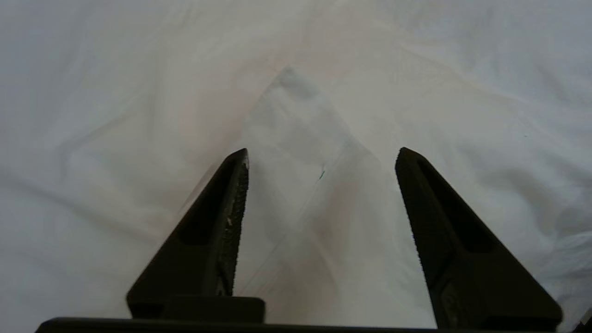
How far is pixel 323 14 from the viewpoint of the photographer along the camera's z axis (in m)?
0.23

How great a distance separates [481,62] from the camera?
0.22 meters

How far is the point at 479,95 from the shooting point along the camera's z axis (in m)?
0.21

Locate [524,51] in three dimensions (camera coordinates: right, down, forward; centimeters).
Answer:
(16.0, -8.4, 21.0)

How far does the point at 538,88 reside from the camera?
214 mm

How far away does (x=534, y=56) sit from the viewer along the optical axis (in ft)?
0.69

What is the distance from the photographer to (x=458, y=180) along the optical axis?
0.19 meters

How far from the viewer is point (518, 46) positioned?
0.688 ft

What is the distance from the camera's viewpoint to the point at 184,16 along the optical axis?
22.4 cm

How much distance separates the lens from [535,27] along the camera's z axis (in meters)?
0.20
